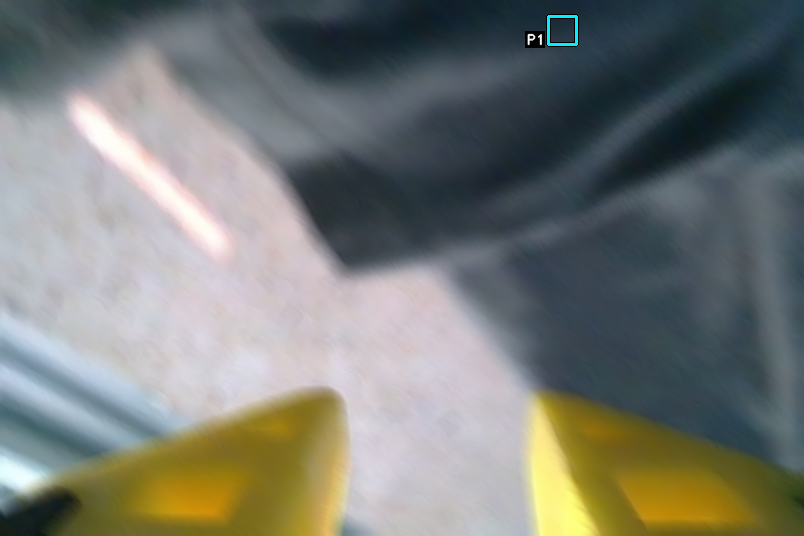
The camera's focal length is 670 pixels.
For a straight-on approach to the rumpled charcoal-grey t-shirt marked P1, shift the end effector 28 millimetres right and 35 millimetres up.
